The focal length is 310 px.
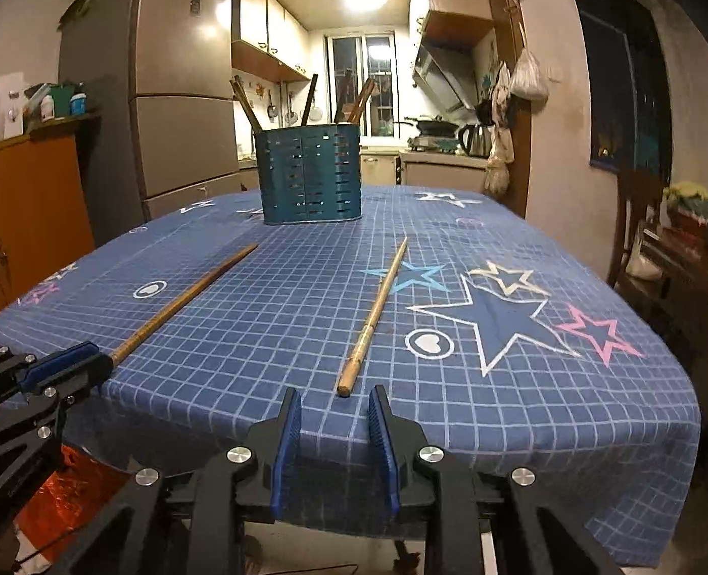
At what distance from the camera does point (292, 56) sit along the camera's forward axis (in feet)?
7.43

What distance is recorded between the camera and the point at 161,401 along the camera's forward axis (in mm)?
127

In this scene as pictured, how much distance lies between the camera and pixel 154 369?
0.492 feet

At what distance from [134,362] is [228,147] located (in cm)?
126.7

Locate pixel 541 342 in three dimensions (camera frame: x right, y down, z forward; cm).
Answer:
(11.7, 3.1, 16.6)

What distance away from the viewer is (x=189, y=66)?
0.81 m

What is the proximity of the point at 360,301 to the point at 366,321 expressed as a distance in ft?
0.11

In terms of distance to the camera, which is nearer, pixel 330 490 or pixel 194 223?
pixel 330 490

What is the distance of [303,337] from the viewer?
0.587 feet

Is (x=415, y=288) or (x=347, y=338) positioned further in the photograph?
(x=415, y=288)

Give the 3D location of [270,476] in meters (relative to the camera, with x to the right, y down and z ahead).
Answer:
(-0.020, 0.047, 0.065)

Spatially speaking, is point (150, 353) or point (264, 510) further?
point (150, 353)

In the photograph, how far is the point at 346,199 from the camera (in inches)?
16.84

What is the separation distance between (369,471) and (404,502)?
0.06 metres

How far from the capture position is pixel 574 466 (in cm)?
9.9

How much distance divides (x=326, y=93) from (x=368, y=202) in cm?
323.8

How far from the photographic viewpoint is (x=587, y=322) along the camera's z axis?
185 mm
